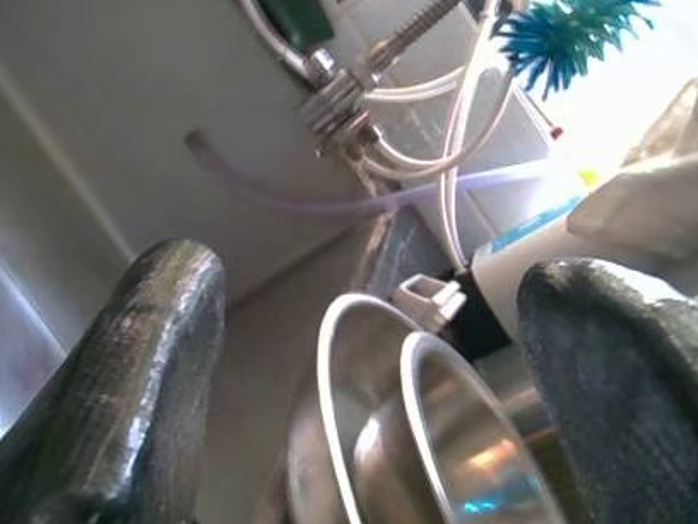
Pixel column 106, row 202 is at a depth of 583 mm.
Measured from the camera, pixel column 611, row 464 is 82 mm away.
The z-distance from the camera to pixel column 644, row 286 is 84 mm.
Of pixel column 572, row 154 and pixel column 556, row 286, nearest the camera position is pixel column 556, row 286.
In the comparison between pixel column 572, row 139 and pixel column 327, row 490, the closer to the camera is pixel column 327, row 490.
